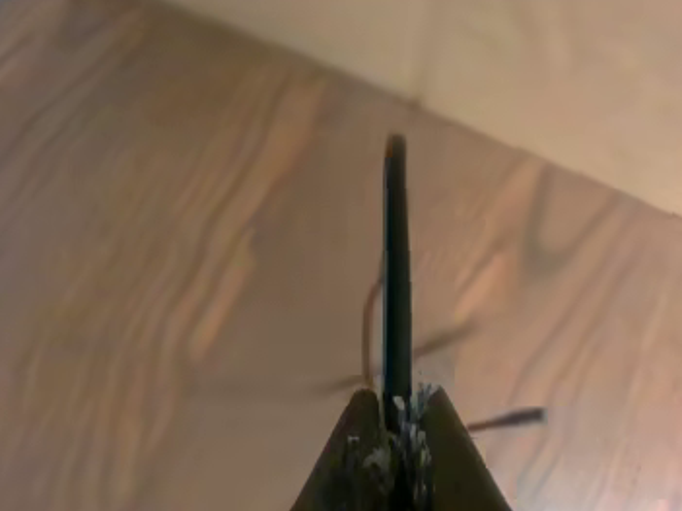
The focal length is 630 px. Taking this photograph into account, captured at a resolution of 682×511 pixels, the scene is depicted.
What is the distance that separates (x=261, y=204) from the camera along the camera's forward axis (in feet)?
1.739

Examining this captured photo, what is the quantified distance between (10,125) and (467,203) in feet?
1.324

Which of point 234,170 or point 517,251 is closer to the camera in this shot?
point 517,251

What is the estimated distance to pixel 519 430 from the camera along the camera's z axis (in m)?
0.468

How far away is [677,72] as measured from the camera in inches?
14.07

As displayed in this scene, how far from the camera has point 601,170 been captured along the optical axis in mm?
494

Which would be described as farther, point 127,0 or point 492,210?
point 127,0

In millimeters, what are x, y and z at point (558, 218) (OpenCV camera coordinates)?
(179, -30, 507)

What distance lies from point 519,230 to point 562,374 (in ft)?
0.387

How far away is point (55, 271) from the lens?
0.529 metres

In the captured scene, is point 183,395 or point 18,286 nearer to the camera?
point 183,395

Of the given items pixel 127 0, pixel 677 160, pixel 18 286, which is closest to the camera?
pixel 677 160

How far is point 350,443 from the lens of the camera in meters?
0.078

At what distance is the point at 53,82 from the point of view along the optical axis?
1.889 feet

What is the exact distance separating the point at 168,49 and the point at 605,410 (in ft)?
1.577

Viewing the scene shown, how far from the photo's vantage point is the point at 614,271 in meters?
0.492

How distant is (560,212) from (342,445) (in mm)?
470

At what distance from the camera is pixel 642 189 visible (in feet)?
1.616

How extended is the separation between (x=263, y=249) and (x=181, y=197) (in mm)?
85

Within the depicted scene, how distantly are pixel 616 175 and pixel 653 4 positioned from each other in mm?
193

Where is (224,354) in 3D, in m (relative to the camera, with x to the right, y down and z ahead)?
(-0.089, 0.076, 0.501)

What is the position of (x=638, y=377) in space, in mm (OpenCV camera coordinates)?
(227, 94, 470)

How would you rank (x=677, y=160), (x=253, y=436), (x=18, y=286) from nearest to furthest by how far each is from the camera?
(x=677, y=160), (x=253, y=436), (x=18, y=286)
